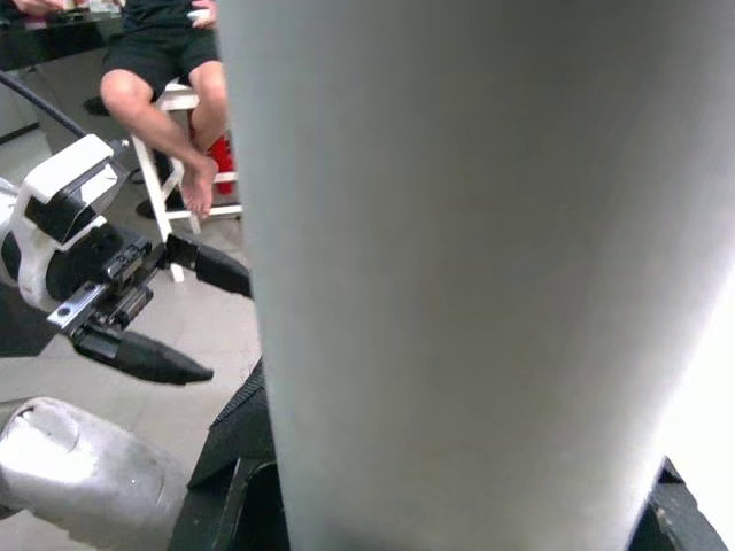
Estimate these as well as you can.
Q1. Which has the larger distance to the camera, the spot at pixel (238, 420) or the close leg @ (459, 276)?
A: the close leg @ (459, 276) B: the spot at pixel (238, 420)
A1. B

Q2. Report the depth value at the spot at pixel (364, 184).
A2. 0.04 metres

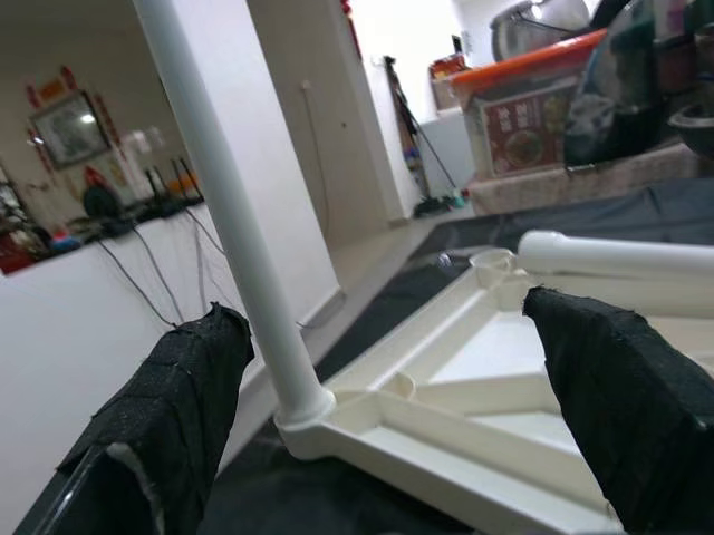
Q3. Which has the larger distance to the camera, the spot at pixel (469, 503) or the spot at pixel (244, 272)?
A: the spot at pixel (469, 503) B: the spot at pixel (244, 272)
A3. B

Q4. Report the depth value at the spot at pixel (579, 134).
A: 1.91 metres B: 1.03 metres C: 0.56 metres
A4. B

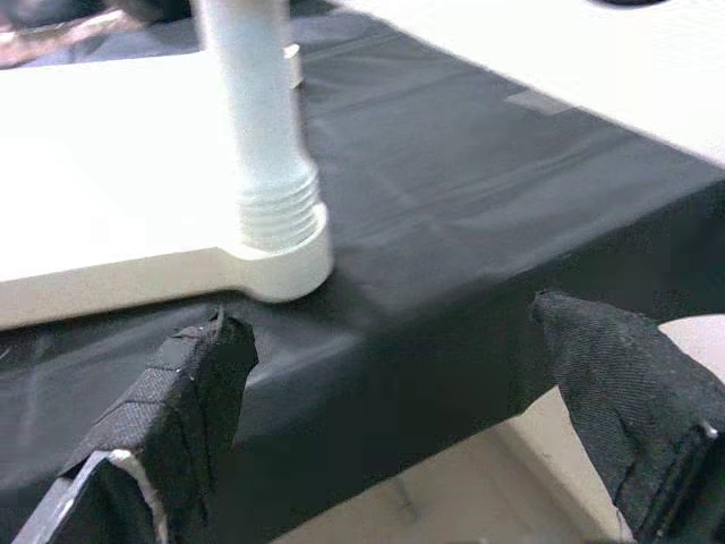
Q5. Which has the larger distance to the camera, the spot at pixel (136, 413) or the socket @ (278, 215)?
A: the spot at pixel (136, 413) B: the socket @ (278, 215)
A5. B

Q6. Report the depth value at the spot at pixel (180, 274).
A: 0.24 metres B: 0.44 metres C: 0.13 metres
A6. A

